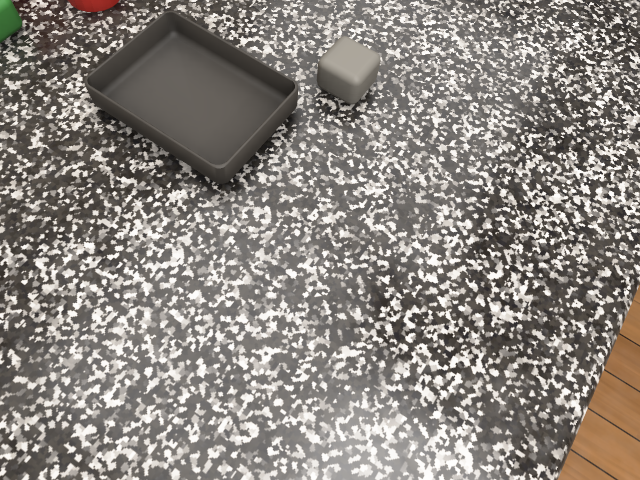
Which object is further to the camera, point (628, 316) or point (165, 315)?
point (628, 316)

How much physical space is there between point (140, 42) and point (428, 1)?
31.6 centimetres

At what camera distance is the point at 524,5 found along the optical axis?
1.985 feet

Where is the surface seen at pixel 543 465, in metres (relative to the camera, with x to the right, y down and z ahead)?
(0.164, 0.165, 0.390)

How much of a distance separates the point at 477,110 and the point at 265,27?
23.7 centimetres

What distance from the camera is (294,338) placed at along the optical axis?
1.371ft

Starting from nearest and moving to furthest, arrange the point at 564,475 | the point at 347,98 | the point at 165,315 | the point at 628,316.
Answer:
the point at 165,315 < the point at 347,98 < the point at 564,475 < the point at 628,316

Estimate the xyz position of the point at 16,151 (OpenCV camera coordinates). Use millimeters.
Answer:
(-270, -79, 474)

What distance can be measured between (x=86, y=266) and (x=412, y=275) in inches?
10.56

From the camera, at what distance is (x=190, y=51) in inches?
21.07

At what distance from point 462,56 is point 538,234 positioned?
8.42 inches

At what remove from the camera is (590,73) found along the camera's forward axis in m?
0.566

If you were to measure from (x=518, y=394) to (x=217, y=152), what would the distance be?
326 millimetres

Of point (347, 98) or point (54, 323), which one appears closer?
point (54, 323)

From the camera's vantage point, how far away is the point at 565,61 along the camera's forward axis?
57.1 centimetres

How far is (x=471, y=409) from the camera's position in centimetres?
40.4

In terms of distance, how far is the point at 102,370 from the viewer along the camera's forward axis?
1.301 feet

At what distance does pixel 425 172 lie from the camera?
495mm

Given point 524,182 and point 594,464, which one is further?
point 594,464

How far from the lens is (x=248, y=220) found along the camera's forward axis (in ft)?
1.510

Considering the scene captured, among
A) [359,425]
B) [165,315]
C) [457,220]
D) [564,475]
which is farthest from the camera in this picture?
[564,475]

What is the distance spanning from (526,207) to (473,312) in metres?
0.119

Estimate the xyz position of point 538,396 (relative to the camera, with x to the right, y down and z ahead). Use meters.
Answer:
(0.169, 0.121, 0.412)
